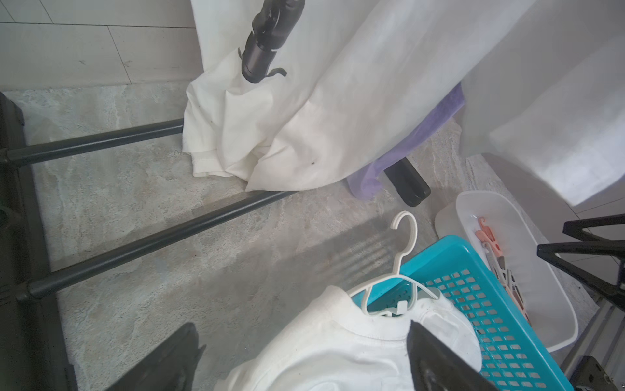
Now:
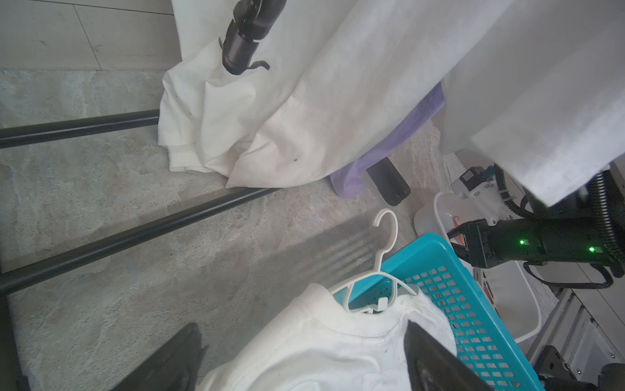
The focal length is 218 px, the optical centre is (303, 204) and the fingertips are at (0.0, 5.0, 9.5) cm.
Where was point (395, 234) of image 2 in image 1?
[415, 236]
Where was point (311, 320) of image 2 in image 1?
[329, 322]
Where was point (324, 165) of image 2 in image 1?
[341, 168]
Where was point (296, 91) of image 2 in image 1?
[313, 96]
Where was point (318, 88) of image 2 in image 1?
[334, 92]
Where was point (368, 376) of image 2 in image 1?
[388, 379]
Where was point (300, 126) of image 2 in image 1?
[317, 130]
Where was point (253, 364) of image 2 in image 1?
[274, 362]
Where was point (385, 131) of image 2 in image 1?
[404, 132]
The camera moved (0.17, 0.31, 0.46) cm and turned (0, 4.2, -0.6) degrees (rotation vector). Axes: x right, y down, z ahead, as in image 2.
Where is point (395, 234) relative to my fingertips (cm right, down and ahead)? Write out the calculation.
Match in image 1: (415, 236)
Lens distortion: small
Corrected for the turn = (415, 236) rotated by (0, -4.2, 0.6) degrees = (395, 236)
Disparity in y = 236 − 234 = 2 px, too small to triangulate
Depth ≈ 24.2 cm
Right of the camera ≈ 10.2 cm
Down from the camera ≈ 3.1 cm
Offset = (right, down, depth) − fingertips = (10.2, 3.1, 24.2) − (0.0, 5.0, 9.5) = (10.2, -1.9, 14.7) cm
Would closing now pinch that exact spot? no
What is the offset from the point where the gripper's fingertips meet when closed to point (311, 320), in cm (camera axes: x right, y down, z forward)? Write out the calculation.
Match in image 1: (329, 322)
Lens distortion: small
Corrected for the turn = (329, 322) rotated by (0, -4.2, 0.6) degrees = (312, 321)
Disparity in x = 312 − 311 = 1 px, too small to triangulate
Depth ≈ 18.2 cm
Right of the camera ≈ 0.6 cm
Down from the camera ≈ 9.0 cm
Offset = (right, down, depth) − fingertips = (0.6, 9.0, 18.2) − (0.0, 5.0, 9.5) = (0.6, 4.0, 8.7) cm
Would closing now pinch that exact spot? no
